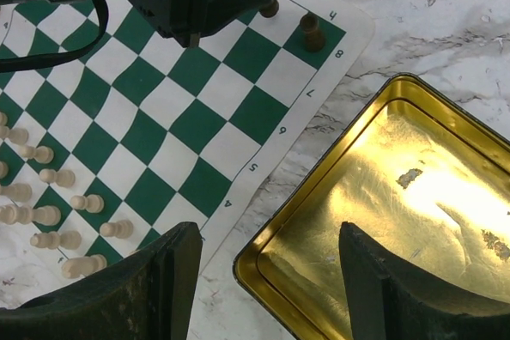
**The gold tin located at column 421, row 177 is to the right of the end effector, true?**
Yep

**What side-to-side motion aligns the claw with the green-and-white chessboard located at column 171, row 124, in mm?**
88 millimetres to the left, roughly.

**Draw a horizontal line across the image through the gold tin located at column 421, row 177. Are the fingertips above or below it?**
In the image, the fingertips are below the gold tin located at column 421, row 177.

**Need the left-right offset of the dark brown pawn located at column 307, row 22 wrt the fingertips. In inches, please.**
1.0 inches to the right, roughly.

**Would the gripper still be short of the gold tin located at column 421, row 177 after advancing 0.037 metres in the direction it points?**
Yep

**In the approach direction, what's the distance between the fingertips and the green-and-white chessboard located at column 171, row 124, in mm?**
162 millimetres.

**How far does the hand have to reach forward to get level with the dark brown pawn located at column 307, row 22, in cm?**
Still 18.0 centimetres.

